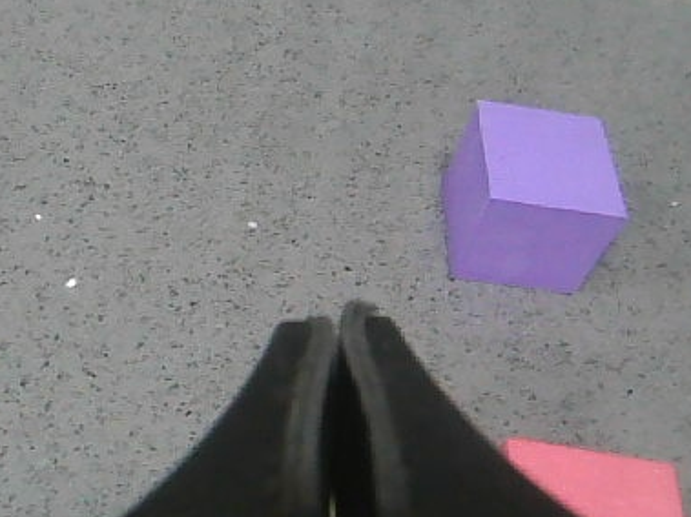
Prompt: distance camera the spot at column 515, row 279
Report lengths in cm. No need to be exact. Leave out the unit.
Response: 42

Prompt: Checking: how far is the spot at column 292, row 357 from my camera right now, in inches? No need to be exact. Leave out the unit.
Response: 4

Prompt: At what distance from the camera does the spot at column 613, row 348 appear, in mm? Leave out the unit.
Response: 417

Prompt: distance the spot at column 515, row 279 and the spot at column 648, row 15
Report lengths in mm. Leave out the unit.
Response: 267

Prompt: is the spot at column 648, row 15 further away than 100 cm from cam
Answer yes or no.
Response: No

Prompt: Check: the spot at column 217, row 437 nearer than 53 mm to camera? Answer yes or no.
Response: No

